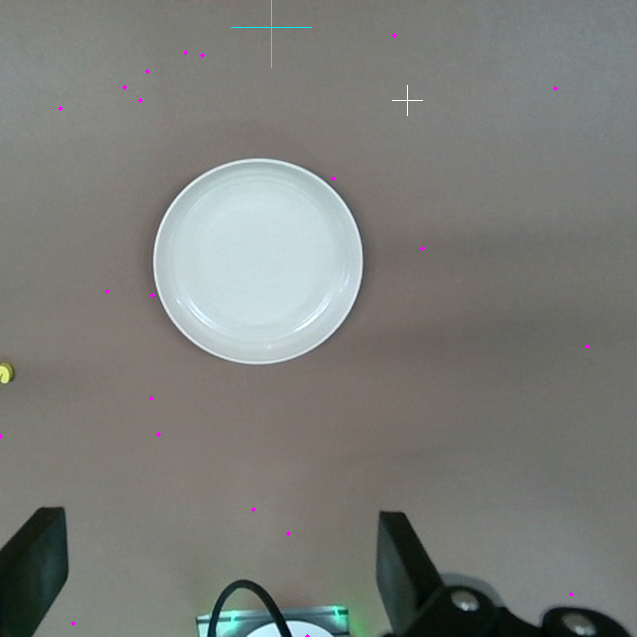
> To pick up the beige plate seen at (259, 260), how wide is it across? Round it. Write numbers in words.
twenty centimetres
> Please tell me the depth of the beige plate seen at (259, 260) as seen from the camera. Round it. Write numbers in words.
fifty-two centimetres
